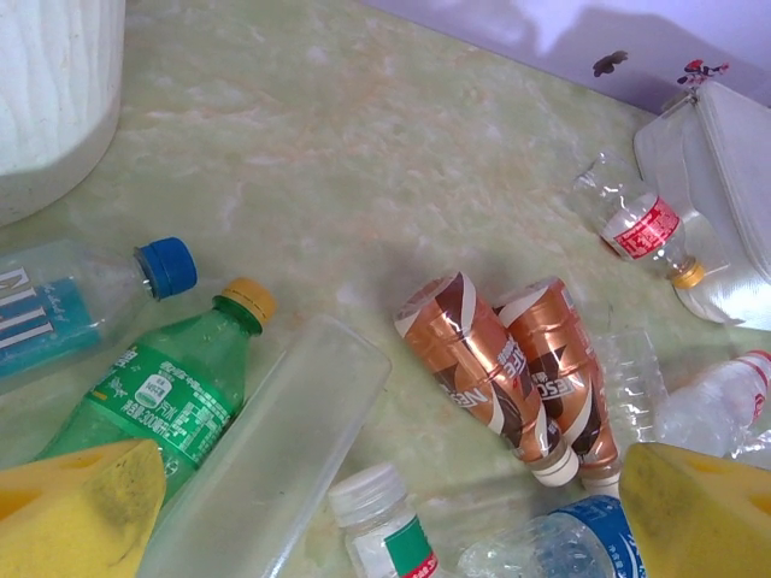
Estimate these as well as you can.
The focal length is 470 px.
**Question:** Measuring in pixels up from the bottom edge of the photo, is the blue-labelled bottle seen at (70, 294) at a greater height than the white-capped bottle seen at (705, 418)?
**Answer:** yes

**Question:** Reading the image from its right edge, does the blue-labelled bottle seen at (70, 294) come later than the white-capped bottle seen at (705, 418)?
**Answer:** yes

**Question:** Which way would a fan aimed from the blue-labelled bottle seen at (70, 294) at the white-capped bottle seen at (705, 418) push the air, left or right as seen by the camera?
**Answer:** right

**Question:** If the green bottle seen at (172, 391) is the target, is a rightward correction in the camera view the wrong move?
**Answer:** yes

**Question:** If the camera image were accidentally flipped horizontally once, which side of the gripper would the green bottle seen at (172, 391) be on, right or left?
**Answer:** right

**Question:** Considering only the blue-labelled bottle seen at (70, 294) and the white-capped bottle seen at (705, 418), is the white-capped bottle seen at (705, 418) in the foreground or the background?
**Answer:** the background

